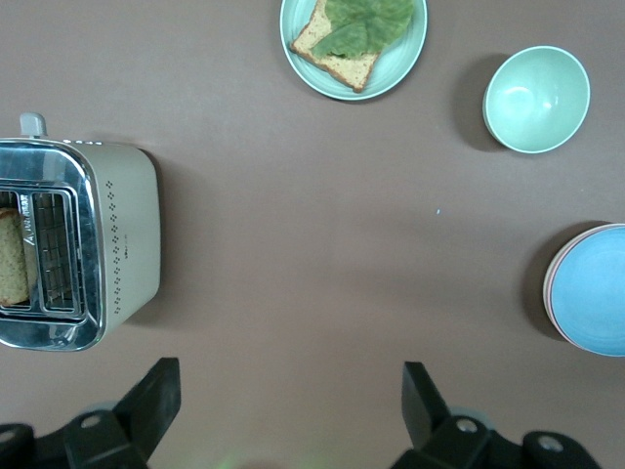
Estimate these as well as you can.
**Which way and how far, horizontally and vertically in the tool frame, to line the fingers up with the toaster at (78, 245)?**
left by 26.2 centimetres, then up by 3.1 centimetres

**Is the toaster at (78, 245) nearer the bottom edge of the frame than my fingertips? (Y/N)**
N

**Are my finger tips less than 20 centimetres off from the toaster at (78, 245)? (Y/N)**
N

